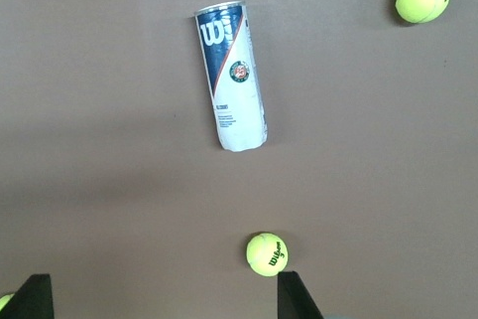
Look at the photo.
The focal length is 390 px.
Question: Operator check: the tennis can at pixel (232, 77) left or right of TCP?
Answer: right

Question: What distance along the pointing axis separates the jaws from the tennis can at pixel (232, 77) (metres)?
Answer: ~0.397 metres

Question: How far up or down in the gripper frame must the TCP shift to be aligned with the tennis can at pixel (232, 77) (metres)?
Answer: 0.102 metres up

